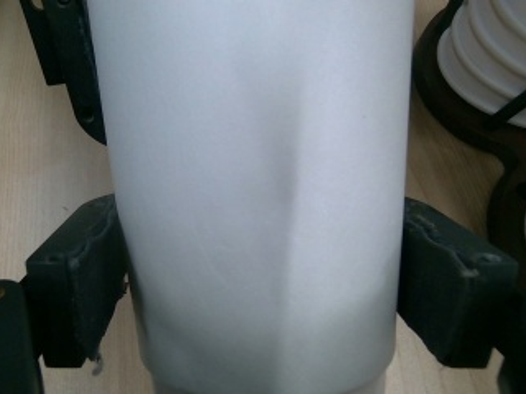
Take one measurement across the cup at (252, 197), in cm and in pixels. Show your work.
Physical span ≈ 5.9 cm
Endpoints: (115, 197), (403, 197)
Span in the image = 403 − 115 = 288 px
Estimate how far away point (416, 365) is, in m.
0.154
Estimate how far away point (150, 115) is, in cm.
6.3
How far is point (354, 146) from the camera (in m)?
0.062
